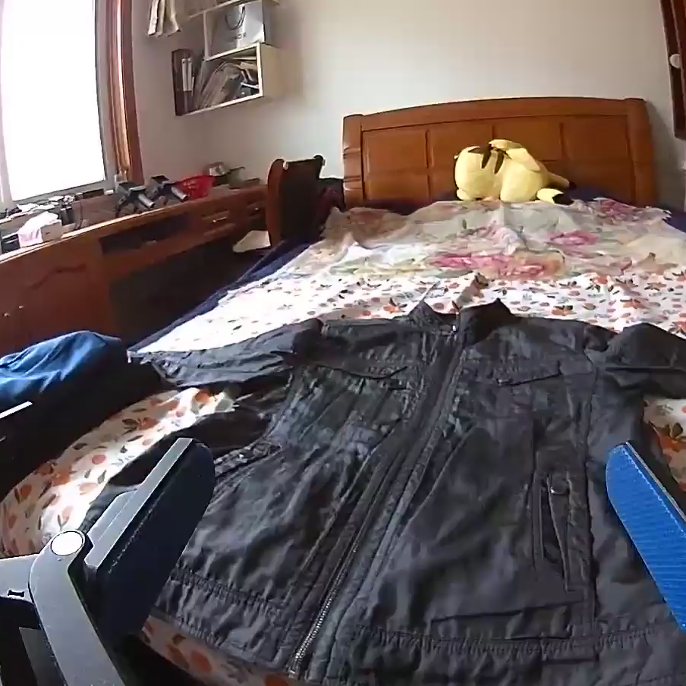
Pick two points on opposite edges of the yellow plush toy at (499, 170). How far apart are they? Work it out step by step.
Physical size ≈ 36.5 cm
Endpoints: (454, 170), (547, 170)
Apparent size = 547 - 454 = 93 px
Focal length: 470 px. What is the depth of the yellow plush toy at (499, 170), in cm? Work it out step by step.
Depth = focal length * physical size / apparent size = 470 * 36.5 / 93 = 184.5 cm
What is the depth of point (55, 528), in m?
0.322
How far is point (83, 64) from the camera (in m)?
1.435
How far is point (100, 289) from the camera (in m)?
1.185
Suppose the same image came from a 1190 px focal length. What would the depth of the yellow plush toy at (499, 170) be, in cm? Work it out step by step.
Depth = focal length * physical size / apparent size = 1190 * 36.5 / 93 = 467.0 cm
